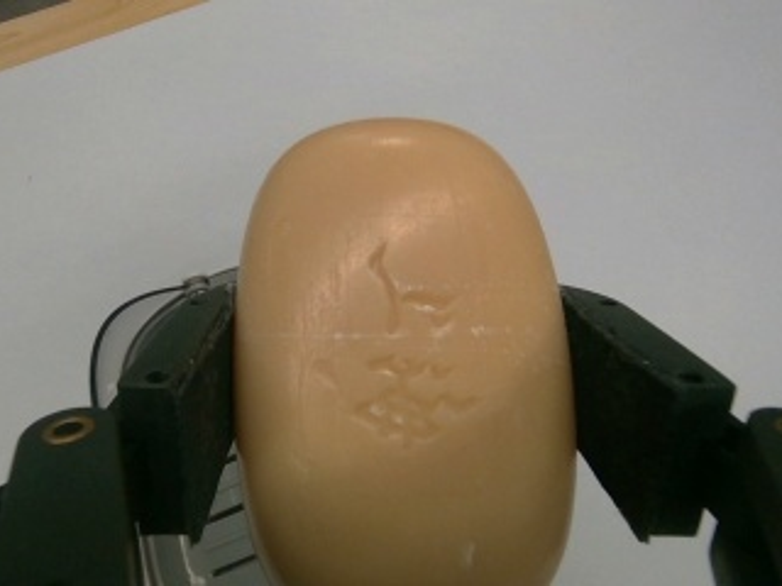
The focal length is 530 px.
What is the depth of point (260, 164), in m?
0.28
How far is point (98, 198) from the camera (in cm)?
27.5
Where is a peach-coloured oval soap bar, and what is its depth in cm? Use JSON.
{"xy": [406, 396], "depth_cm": 7.6}
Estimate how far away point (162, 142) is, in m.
0.29
